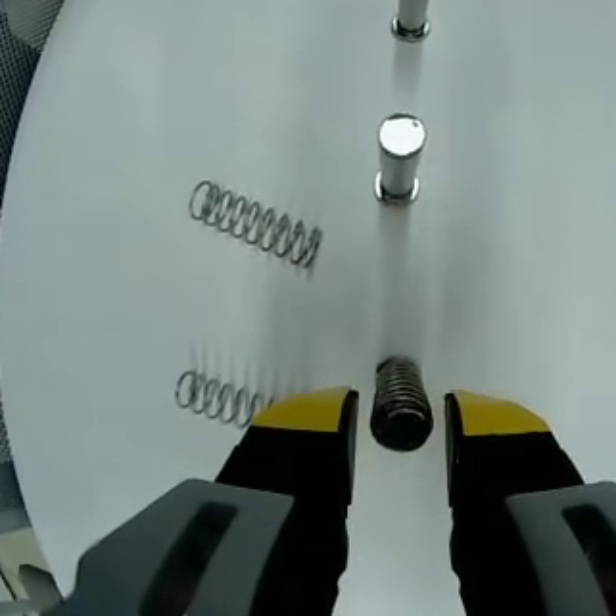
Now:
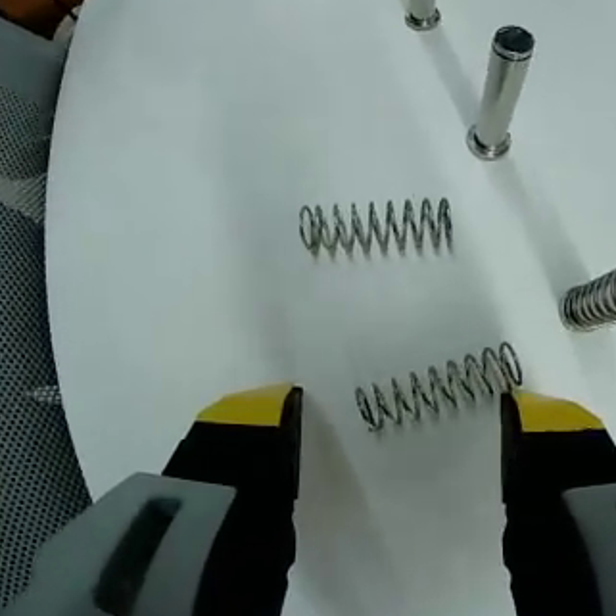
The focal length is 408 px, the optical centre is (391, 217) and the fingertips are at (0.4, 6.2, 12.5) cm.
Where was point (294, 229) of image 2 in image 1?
[193, 197]
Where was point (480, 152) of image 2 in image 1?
[381, 194]
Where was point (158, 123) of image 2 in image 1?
[137, 43]
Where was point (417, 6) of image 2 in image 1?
[405, 15]
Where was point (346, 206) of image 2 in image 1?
[236, 197]
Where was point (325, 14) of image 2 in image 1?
out of view
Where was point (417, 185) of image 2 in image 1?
[309, 201]
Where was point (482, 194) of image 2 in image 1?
[365, 233]
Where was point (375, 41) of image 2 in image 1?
[353, 35]
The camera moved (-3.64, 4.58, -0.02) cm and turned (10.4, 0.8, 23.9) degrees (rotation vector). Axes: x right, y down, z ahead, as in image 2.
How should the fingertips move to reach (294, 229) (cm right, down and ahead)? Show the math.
In image 1: (193, 197)
Lens distortion: large, but it has little effect on this depth
Corrected for the turn = (193, 197) rotated by (-10.4, -0.8, -23.9) degrees = (206, 356)
Parallax in y = 356 - 229 = 127 px
Pixels from centre = 356 - 217 = 139 px
Depth = (focal length · move down - pixels from centre · move ahead) / parallax = (408 · 4.58 - 139 · (-0.02)) / 127 = (1868.64 - (-2.78)) / 127 = 1871.42 / 127 = 14.7 cm
Right of the camera = (x - centre x) · depth / focal length = (294 - 391) · 14.7 / 408 = -3.5 cm
Down from the camera = (y - centre y) · depth / focal length = (229 - 217) · 14.7 / 408 = 0.4 cm
From the fingertips = (right, down, depth) - fingertips = (-3.5, 0.4, 14.7) - (0.4, 6.2, 12.5) = (-3.9, -5.8, 2.2) cm
If I closed now, would that point be between the fingertips? no
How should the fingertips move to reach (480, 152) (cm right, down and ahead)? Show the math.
In image 1: (381, 194)
Lens distortion: small
Corrected for the turn = (381, 194) rotated by (-10.4, -0.8, -23.9) degrees = (382, 273)
Parallax in y = 273 - 152 = 121 px
Pixels from centre = 273 - 217 = 56 px
Depth = (focal length · move down - pixels from centre · move ahead) / parallax = (408 · 4.58 - 56 · (-0.02)) / 121 = (1868.64 - (-1.12)) / 121 = 1869.76 / 121 = 15.5 cm
Right of the camera = (x - centre x) · depth / focal length = (480 - 391) · 15.5 / 408 = 3.4 cm
Down from the camera = (y - centre y) · depth / focal length = (152 - 217) · 15.5 / 408 = -2.5 cm
From the fingertips = (right, down, depth) - fingertips = (3.4, -2.5, 15.5) - (0.4, 6.2, 12.5) = (3.0, -8.7, 3.0) cm
If I closed now, would that point be between the fingertips? no
